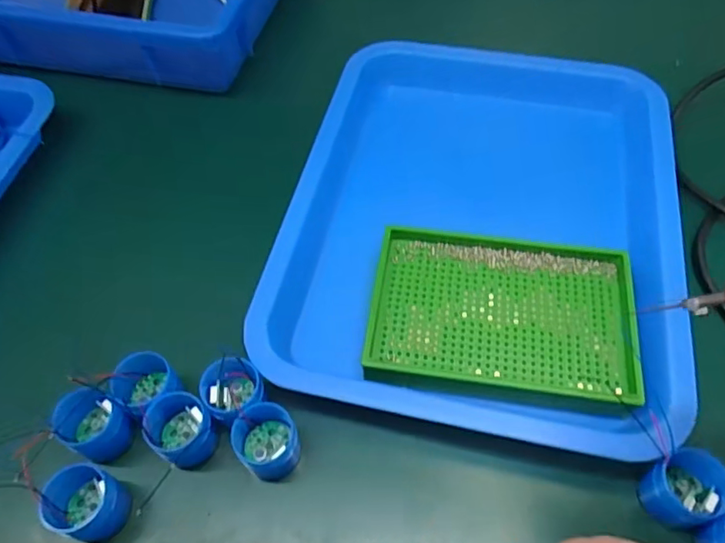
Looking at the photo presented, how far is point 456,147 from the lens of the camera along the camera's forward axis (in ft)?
1.37

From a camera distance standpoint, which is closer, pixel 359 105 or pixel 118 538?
pixel 118 538

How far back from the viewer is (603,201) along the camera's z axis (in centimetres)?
37.6

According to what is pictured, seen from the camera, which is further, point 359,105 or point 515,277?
point 359,105

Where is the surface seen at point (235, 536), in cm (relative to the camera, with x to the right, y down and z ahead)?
(-6.0, 12.4, 26.2)

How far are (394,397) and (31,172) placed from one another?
1.009 feet

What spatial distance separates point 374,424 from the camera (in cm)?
28.4

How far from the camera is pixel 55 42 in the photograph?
442mm

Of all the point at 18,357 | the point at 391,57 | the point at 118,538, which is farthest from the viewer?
the point at 391,57

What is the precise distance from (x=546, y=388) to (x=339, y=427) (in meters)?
0.11

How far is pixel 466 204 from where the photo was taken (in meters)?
0.41

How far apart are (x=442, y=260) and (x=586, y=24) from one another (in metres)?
0.45

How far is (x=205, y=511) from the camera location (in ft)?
0.88

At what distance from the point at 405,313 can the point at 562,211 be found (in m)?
0.16

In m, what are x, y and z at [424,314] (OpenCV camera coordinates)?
(0.034, 0.024, 0.307)

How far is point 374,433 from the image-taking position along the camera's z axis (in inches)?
11.07

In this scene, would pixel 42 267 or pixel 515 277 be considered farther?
pixel 42 267

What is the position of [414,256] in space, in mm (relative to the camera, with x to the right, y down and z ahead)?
(30, -9, 328)

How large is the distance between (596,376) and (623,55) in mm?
477

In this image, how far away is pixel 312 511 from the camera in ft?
0.87

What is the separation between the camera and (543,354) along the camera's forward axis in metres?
0.29

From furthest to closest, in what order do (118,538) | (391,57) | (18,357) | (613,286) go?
(391,57) > (18,357) > (613,286) > (118,538)

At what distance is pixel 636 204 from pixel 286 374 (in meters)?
0.24
